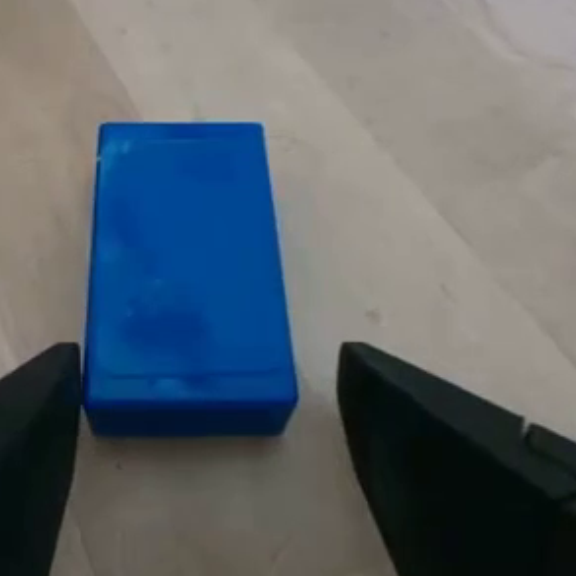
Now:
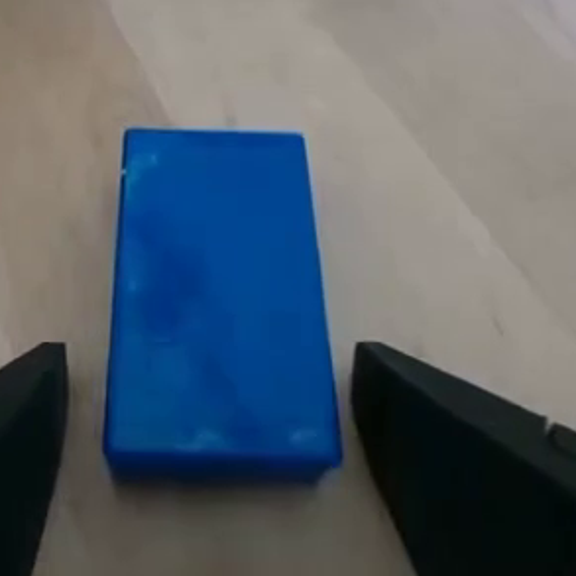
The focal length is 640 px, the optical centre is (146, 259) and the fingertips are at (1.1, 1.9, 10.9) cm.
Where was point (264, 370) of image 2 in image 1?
[228, 329]
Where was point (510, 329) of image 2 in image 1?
[461, 299]
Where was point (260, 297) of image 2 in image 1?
[223, 268]
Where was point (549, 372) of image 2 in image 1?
[499, 337]
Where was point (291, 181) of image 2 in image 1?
[251, 168]
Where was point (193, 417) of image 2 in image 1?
[164, 369]
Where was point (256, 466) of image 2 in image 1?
[223, 413]
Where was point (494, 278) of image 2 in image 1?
[445, 253]
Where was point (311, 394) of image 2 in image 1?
[270, 351]
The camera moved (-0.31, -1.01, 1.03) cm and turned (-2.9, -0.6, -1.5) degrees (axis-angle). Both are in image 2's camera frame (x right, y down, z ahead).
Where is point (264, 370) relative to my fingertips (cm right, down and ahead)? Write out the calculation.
In image 1: (228, 329)
Lens distortion: small
Corrected for the turn = (228, 329) rotated by (2.9, 0.6, 1.5) degrees = (233, 299)
Parallax in y = 299 - 370 = -71 px
Pixels from centre = 299 - 259 = 40 px
Depth = (focal length * move down - pixels from centre * move ahead) / parallax = (640 * (-1.01) - 40 * 1.03) / (-71) = (-646.4 - 41.2) / (-71) = -687.6 / (-71) = 9.7 cm
Right of the camera = (x - centre x) * depth / focal length = (264 - 146) * 9.7 / 640 = 1.8 cm
Down from the camera = (y - centre y) * depth / focal length = (370 - 259) * 9.7 / 640 = 1.7 cm
From the fingertips = (right, down, depth) - fingertips = (1.8, 1.7, 9.7) - (1.1, 1.9, 10.9) = (0.7, -0.2, -1.2) cm
Between the fingers? yes
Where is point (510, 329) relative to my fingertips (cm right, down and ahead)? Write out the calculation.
In image 1: (461, 299)
Lens distortion: small
Corrected for the turn = (461, 299) rotated by (2.9, 0.6, 1.5) degrees = (468, 275)
Parallax in y = 275 - 329 = -54 px
Pixels from centre = 275 - 259 = 16 px
Depth = (focal length * move down - pixels from centre * move ahead) / parallax = (640 * (-1.01) - 16 * 1.03) / (-54) = (-646.4 - 16.48) / (-54) = -662.88 / (-54) = 12.3 cm
Right of the camera = (x - centre x) * depth / focal length = (510 - 146) * 12.3 / 640 = 7.0 cm
Down from the camera = (y - centre y) * depth / focal length = (329 - 259) * 12.3 / 640 = 1.3 cm
From the fingertips = (right, down, depth) - fingertips = (7.0, 1.3, 12.3) - (1.1, 1.9, 10.9) = (5.9, -0.6, 1.4) cm
Between the fingers? no
